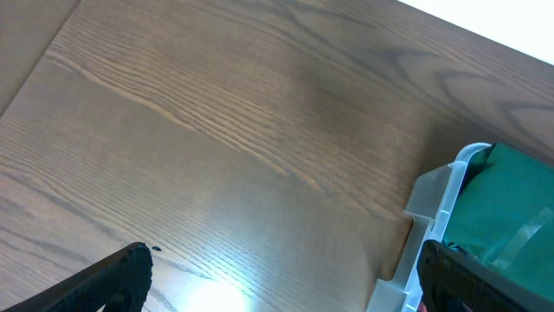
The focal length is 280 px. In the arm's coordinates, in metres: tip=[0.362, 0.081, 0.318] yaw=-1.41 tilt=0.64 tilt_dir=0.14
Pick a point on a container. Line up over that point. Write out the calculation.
Container: pixel (451, 173)
Spot straight below the gripper: (273, 220)
Offset right in the image ≈ 0.189 m
Offset up in the image ≈ 0.053 m
Image right, in the arm's axes = (cos(yaw), sin(yaw)) = (cos(-1.41), sin(-1.41)) = (0.160, -0.987)
Image up, in the arm's axes = (-sin(yaw), cos(yaw)) = (0.987, 0.160)
Move = offset right × image right + offset up × image up = 0.189 × (0.160, -0.987) + 0.053 × (0.987, 0.160) = (0.083, -0.178) m
New position = tip + move = (0.362, 0.081) + (0.083, -0.178) = (0.445, -0.097) m
Distance to move = √(0.083² + (-0.178)²) = 0.196 m
Lined up already (within 0.02 m)? 0.196 ≥ 0.02, so no
